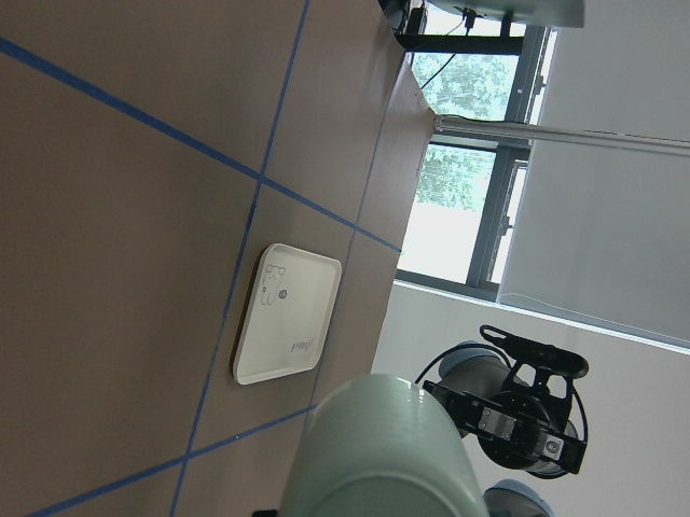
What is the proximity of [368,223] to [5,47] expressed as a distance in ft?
2.58

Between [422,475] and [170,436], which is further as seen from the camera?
[170,436]

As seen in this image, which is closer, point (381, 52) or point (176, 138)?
point (176, 138)

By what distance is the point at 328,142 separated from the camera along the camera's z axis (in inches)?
32.92

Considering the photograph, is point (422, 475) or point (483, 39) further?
point (483, 39)

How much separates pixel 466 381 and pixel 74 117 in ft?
1.55

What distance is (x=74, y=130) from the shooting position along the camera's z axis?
42.0 centimetres

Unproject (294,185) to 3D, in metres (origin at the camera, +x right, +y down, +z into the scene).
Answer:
(-0.077, -0.115, 0.768)

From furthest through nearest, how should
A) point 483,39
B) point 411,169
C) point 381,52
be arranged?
point 411,169 > point 483,39 > point 381,52

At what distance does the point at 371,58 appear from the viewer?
0.92 m

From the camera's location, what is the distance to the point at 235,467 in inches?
31.23

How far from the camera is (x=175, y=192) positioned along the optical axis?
1.777ft

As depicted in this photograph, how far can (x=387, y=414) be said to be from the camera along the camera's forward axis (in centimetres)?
15.2

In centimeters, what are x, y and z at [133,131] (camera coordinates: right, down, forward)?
(-20.1, -12.2, 47.5)

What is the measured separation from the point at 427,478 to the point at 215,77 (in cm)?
53.1

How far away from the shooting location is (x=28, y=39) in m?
0.37

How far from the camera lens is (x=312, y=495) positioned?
129mm

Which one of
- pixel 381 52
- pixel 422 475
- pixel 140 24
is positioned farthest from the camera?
pixel 381 52

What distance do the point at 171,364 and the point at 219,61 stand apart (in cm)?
35.6

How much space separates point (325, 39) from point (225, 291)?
0.41m

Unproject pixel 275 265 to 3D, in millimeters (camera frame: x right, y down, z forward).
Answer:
(-106, 7, 760)

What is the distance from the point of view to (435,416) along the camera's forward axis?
158 mm

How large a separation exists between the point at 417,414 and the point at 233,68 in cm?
53.0
